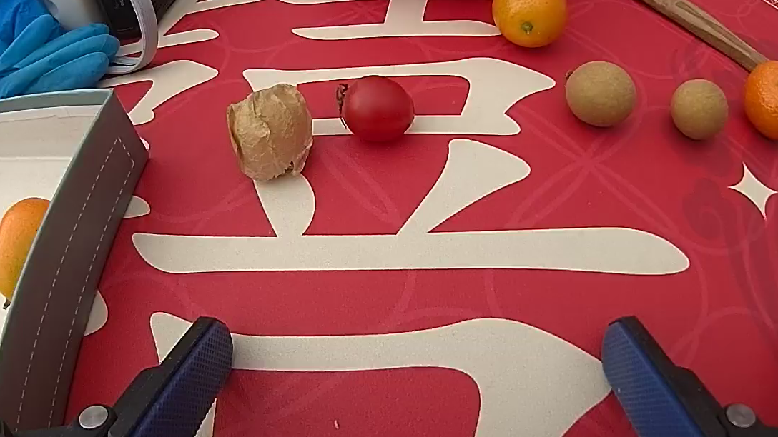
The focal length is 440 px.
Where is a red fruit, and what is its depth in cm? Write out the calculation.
Pixel: (376, 108)
Endpoints: (343, 120), (409, 96)
Apparent size = sqrt((409 - 343)**2 + (120 - 96)**2) = 70 px
Real size ~ 2.3 cm
Depth = focal length * real size / apparent size = 440 * 2.3 / 70 = 14.5 cm
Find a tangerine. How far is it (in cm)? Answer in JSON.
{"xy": [777, 95], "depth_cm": 13.9}
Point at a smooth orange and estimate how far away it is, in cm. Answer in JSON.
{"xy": [531, 11], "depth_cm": 16.4}
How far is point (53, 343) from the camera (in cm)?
9.0
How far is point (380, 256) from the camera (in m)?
0.13
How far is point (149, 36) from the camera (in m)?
0.17
